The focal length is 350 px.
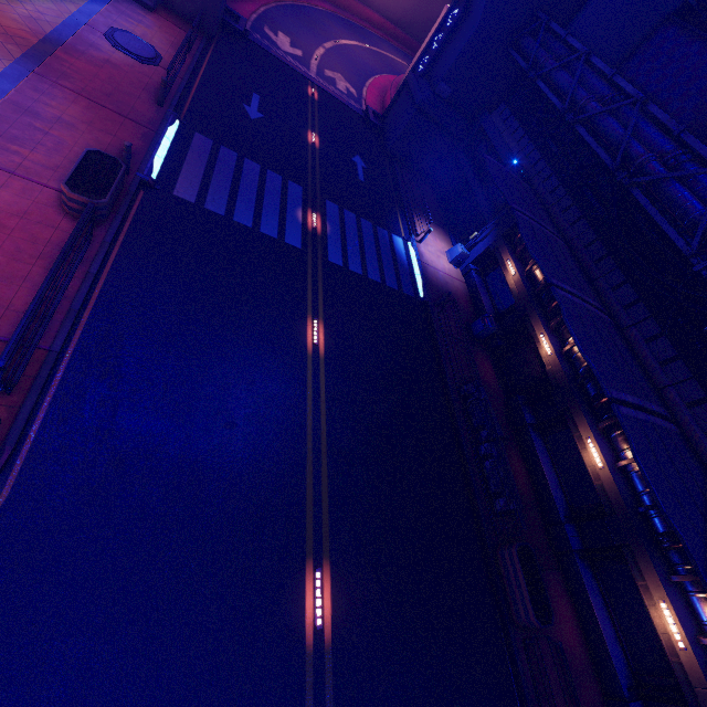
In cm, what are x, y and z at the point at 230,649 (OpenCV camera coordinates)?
(-249, 598, 715)

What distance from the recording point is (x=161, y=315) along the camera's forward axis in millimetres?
10000

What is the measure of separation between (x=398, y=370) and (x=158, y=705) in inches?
438

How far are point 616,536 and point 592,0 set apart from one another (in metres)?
27.4

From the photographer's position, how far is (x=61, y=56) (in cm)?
1273

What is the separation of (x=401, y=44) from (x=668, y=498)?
6471 centimetres

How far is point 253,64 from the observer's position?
21.5m

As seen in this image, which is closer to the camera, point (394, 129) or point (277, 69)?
point (277, 69)

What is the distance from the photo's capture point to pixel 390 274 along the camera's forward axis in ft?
58.3

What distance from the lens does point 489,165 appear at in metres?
15.9

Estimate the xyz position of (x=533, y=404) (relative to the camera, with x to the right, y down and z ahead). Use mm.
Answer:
(8419, 2409, 16578)

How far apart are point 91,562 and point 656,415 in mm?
15124

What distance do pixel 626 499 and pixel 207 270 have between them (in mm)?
16407

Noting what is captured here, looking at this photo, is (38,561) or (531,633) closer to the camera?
(38,561)

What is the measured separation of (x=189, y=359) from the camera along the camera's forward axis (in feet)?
32.1

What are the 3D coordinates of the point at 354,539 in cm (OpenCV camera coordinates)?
(2, 512, 973)

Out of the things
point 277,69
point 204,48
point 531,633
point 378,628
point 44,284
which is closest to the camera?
point 44,284

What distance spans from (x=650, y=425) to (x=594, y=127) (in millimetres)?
13288

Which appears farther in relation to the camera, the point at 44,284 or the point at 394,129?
the point at 394,129

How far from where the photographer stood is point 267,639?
7.57m

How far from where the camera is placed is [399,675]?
28.2 feet

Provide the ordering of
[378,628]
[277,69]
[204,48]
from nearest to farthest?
1. [378,628]
2. [204,48]
3. [277,69]

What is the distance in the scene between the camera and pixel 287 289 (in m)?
13.3
